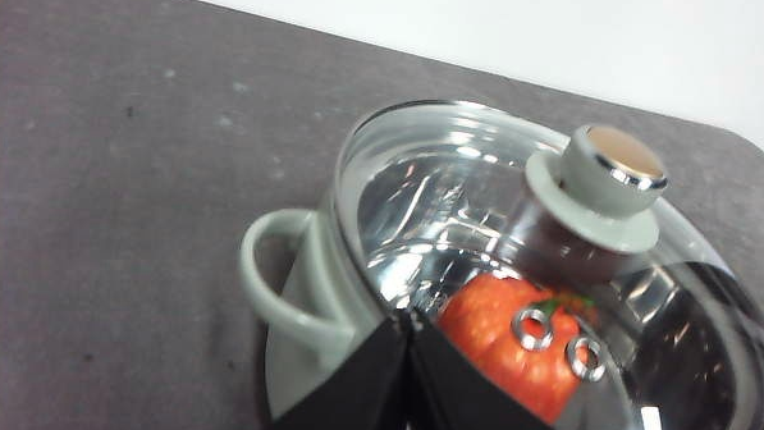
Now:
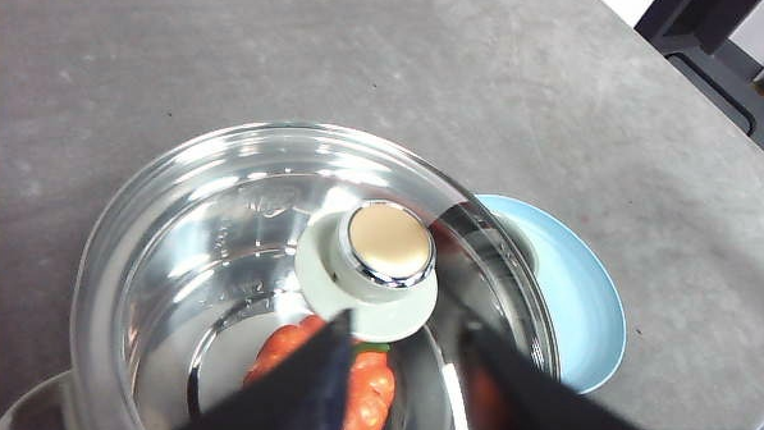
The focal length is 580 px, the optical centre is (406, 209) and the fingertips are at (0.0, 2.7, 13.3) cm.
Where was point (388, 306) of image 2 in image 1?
[613, 223]
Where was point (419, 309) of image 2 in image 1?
[641, 236]
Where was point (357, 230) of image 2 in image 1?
[593, 135]
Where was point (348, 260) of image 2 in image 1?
[584, 152]
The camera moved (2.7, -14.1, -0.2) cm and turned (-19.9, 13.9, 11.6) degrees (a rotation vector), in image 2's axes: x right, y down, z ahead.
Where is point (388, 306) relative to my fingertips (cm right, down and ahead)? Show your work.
Same point in image 1: (613, 223)
Lens distortion: small
Corrected for the turn = (613, 223) rotated by (19.9, -13.9, -11.6) degrees = (450, -9)
Parallax in y = -9 − 306 = -315 px
Pixels from centre = -9 − 209 = -218 px
Depth = (focal length × move down − pixels from centre × move ahead) ÷ parallax = (580 × (-14.1) − (-218) × (-0.2)) ÷ (-315) = (-8178 − 43.6) ÷ (-315) = -8221.6 ÷ (-315) = 26.1 cm
Right of the camera = (x − centre x) × depth ÷ focal length = (388 − 406) × 26.1 ÷ 580 = -0.8 cm
Down from the camera = (y − centre y) × depth ÷ focal length = (306 − 209) × 26.1 ÷ 580 = 4.4 cm
Offset = (right, down, depth) − fingertips = (-0.8, 4.4, 26.1) − (0.0, 2.7, 13.3) = (-0.8, 1.7, 12.8) cm
Would closing now pinch that exact spot? no
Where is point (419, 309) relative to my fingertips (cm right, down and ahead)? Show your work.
Same point in image 1: (641, 236)
Lens distortion: small
Corrected for the turn = (641, 236) rotated by (19.9, -13.9, -11.6) degrees = (477, 0)
Parallax in y = 0 − 309 = -309 px
Pixels from centre = 0 − 209 = -209 px
Depth = (focal length × move down − pixels from centre × move ahead) ÷ parallax = (580 × (-14.1) − (-209) × (-0.2)) ÷ (-309) = (-8178 − 41.8) ÷ (-309) = -8219.8 ÷ (-309) = 26.6 cm
Right of the camera = (x − centre x) × depth ÷ focal length = (419 − 406) × 26.6 ÷ 580 = 0.6 cm
Down from the camera = (y − centre y) × depth ÷ focal length = (309 − 209) × 26.6 ÷ 580 = 4.6 cm
Offset = (right, down, depth) − fingertips = (0.6, 4.6, 26.6) − (0.0, 2.7, 13.3) = (0.6, 1.9, 13.3) cm
Would closing now pinch that exact spot? no
